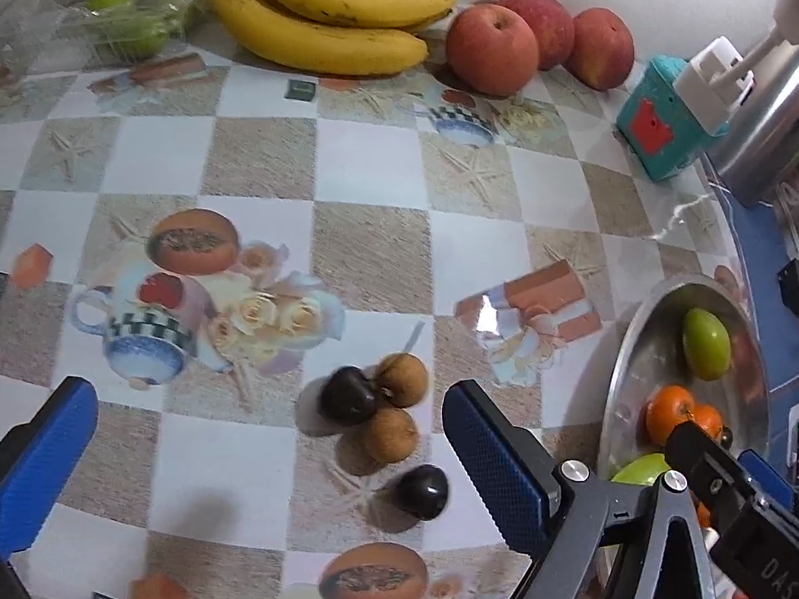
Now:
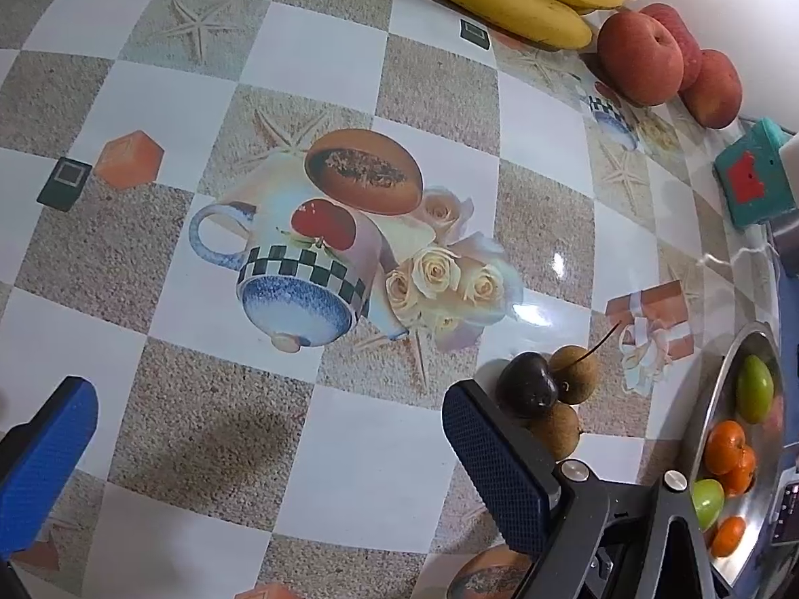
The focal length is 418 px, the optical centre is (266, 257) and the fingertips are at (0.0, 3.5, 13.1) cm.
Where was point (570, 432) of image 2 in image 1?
[395, 433]
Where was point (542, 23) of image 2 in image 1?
[363, 56]
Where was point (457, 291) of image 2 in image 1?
[273, 325]
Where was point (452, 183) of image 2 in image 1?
[266, 235]
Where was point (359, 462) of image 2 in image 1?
[204, 471]
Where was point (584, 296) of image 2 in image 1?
[423, 304]
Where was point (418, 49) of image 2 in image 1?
[240, 123]
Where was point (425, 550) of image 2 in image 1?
[282, 547]
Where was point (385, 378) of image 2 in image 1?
[216, 402]
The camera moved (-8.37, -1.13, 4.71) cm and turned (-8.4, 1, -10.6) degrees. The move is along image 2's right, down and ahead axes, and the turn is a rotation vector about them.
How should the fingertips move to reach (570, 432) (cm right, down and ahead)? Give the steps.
In image 1: (395, 433)
Lens distortion: too large to triangulate
Depth ≈ 12.5 cm
Right of the camera ≈ 12.3 cm
Down from the camera ≈ 7.1 cm
From the fingertips = (right, down, depth) − fingertips = (12.3, 7.1, 12.5) − (0.0, 3.5, 13.1) = (12.3, 3.6, -0.6) cm
Between the fingers? no
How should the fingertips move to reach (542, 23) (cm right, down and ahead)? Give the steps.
In image 1: (363, 56)
Lens distortion: too large to triangulate
Depth ≈ 19.0 cm
Right of the camera ≈ 17.5 cm
Down from the camera ≈ -14.8 cm
From the fingertips = (right, down, depth) − fingertips = (17.5, -14.8, 19.0) − (0.0, 3.5, 13.1) = (17.5, -18.3, 5.9) cm
Between the fingers? no
